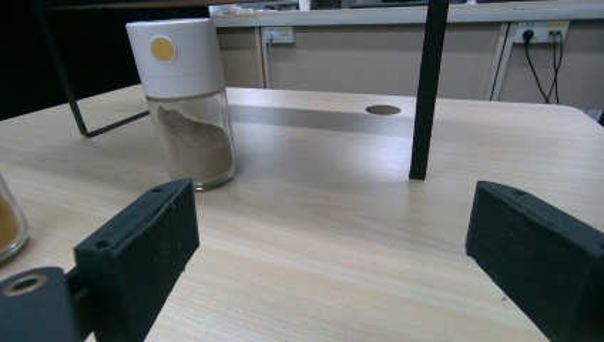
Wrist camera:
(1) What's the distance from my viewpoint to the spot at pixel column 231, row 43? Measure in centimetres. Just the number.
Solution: 164.9
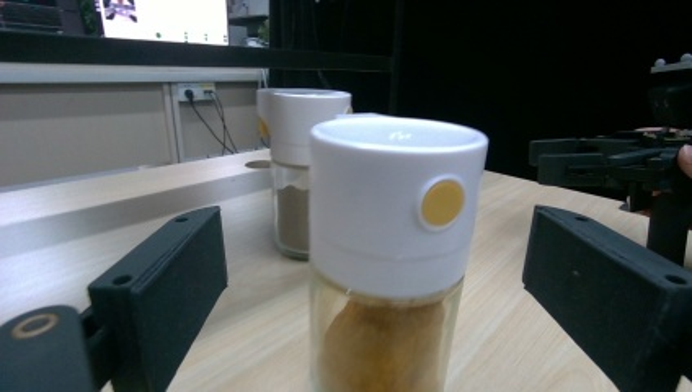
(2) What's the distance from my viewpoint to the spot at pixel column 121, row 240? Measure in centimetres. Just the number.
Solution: 26.9
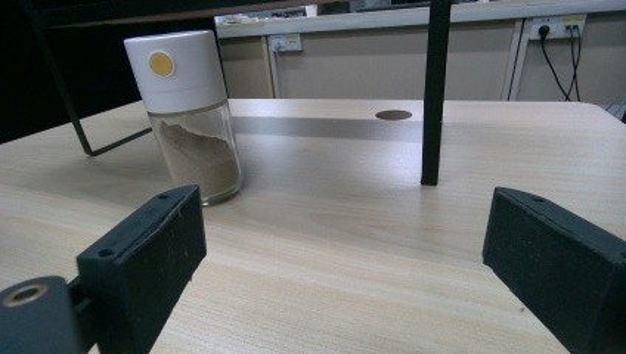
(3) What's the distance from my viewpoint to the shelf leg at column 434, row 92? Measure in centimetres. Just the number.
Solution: 30.2
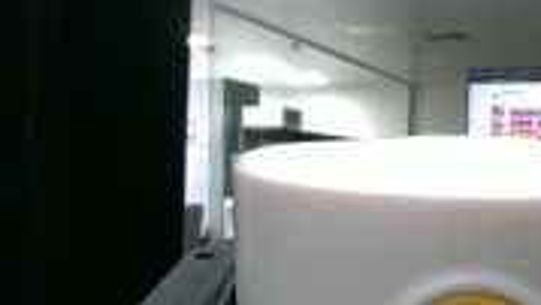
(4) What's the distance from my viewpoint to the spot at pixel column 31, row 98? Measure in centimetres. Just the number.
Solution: 136.0
